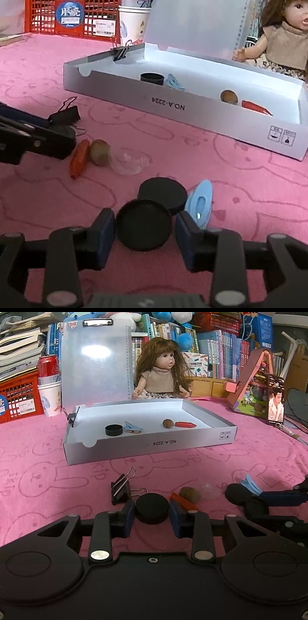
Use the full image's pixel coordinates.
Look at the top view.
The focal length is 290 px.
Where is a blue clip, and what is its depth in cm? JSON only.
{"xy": [200, 204], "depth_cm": 18.4}
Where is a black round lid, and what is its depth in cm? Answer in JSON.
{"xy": [143, 224], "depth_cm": 15.2}
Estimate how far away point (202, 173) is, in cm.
23.0
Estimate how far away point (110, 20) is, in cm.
67.8
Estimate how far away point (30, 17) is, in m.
0.791
